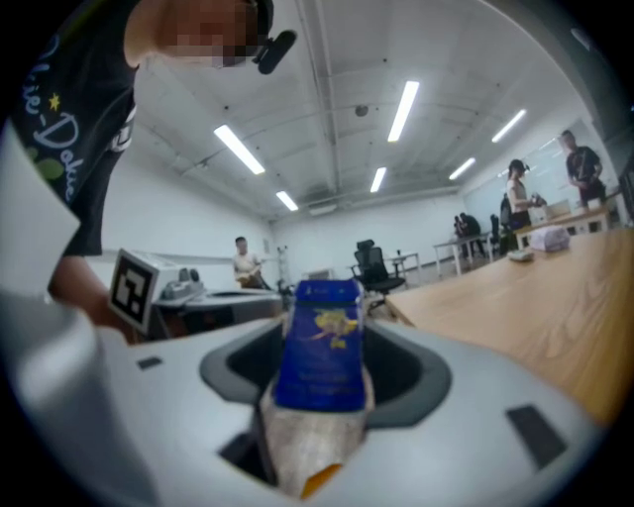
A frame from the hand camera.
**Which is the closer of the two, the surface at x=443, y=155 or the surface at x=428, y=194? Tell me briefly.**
The surface at x=443, y=155, it seems.

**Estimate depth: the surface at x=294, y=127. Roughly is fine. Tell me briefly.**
About 2.3 meters.

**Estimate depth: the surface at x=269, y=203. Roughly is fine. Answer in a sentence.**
Its depth is about 4.8 meters.

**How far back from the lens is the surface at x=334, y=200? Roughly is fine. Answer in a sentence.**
The depth is 5.1 meters.

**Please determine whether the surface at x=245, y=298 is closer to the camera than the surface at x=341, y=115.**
yes

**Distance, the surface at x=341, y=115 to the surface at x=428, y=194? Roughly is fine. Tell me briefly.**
Best guess: 4.7 meters.

